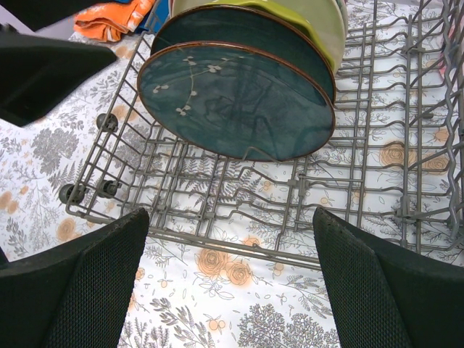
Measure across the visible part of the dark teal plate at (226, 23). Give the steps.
Actual size ≈ 15.8 cm
Edge pixels: (167, 22), (329, 65)
Size in pixels = √((329 - 167)² + (65 - 22)²) = 168 px
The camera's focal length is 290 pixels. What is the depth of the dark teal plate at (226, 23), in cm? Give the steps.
Depth = focal length × actual size / size in pixels = 290 × 15.8 / 168 = 27.3 cm
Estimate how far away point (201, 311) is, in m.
0.353
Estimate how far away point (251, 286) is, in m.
0.343
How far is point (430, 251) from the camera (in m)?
0.289
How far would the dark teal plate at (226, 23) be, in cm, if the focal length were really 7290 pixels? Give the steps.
Depth = focal length × actual size / size in pixels = 7290 × 15.8 / 168 = 685.6 cm
